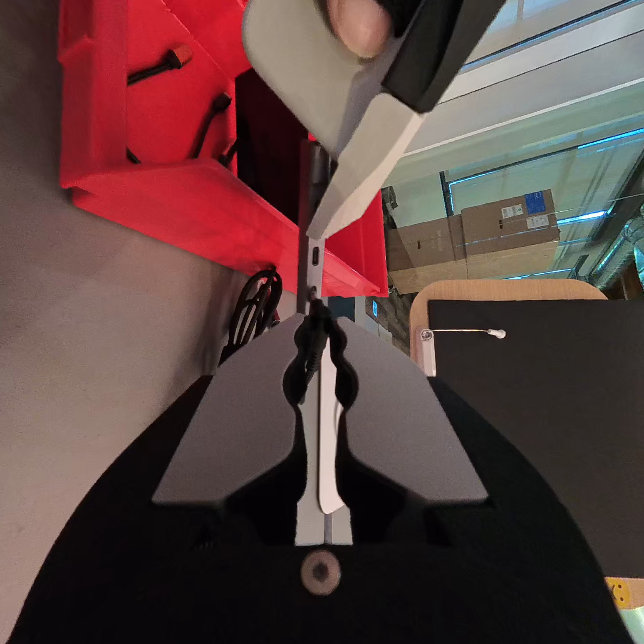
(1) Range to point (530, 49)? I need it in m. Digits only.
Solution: 2.69
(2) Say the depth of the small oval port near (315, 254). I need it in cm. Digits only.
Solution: 15
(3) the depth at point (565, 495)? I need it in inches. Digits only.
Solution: 13
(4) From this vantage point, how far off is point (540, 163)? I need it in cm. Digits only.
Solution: 392
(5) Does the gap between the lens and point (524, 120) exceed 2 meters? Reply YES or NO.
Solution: YES
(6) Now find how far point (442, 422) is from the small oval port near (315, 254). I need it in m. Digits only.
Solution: 0.09
